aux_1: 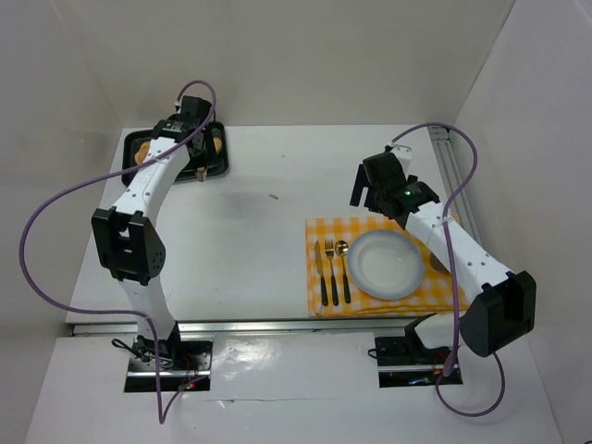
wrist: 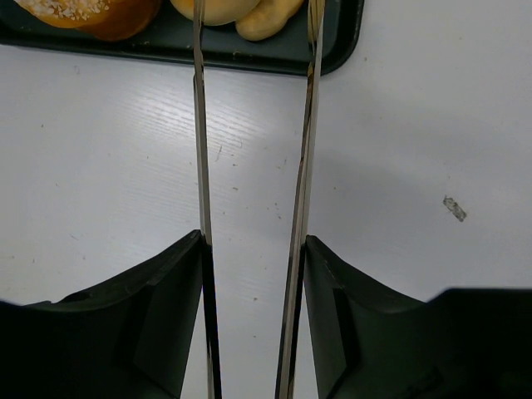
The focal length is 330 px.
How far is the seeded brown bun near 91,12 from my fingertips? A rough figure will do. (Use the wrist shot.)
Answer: 21cm
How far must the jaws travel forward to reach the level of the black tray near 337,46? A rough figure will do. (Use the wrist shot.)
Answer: 21cm
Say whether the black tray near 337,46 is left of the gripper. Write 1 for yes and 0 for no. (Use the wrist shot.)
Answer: 0
